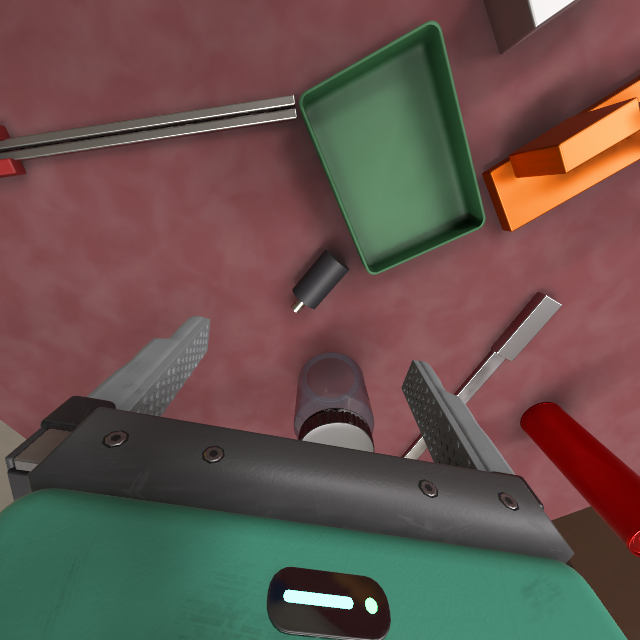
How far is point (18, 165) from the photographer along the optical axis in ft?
0.995

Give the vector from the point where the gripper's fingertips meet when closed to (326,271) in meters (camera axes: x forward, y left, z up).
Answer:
(0.156, -0.012, 0.072)

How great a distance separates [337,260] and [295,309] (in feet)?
0.247

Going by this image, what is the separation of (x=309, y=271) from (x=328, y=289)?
1.15 inches

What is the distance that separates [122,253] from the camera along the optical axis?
345 millimetres

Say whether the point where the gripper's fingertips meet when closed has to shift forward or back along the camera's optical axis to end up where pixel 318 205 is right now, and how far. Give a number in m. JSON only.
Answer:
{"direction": "forward", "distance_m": 0.163}

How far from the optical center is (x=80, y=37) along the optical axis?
0.885ft

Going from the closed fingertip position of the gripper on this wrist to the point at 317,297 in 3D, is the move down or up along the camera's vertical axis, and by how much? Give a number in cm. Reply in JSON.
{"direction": "up", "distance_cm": 4.5}

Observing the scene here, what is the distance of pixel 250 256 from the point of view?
1.141 ft

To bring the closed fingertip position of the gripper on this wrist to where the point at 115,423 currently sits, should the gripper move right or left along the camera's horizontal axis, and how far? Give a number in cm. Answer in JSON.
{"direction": "left", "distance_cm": 4.1}

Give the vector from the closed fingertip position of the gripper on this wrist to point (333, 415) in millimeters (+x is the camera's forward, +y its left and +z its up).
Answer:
(126, -18, -74)

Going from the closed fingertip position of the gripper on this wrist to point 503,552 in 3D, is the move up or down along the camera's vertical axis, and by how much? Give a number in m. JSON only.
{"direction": "down", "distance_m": 0.028}

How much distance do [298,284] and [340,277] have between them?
0.048m

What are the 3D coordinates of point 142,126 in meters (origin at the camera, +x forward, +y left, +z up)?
(0.290, 0.174, 0.190)

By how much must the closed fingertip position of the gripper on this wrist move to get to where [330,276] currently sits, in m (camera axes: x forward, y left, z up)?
(0.158, -0.016, 0.067)

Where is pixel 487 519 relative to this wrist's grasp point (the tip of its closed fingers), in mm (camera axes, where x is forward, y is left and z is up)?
(-98, -42, -25)

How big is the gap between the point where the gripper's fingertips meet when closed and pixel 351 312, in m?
0.219

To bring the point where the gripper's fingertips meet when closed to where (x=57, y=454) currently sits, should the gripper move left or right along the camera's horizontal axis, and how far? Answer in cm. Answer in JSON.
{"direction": "left", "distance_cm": 4.6}

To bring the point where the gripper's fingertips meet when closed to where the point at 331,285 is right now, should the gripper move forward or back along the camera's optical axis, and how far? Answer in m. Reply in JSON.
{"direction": "forward", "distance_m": 0.165}

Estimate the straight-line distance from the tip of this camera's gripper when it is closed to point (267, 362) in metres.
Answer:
0.252
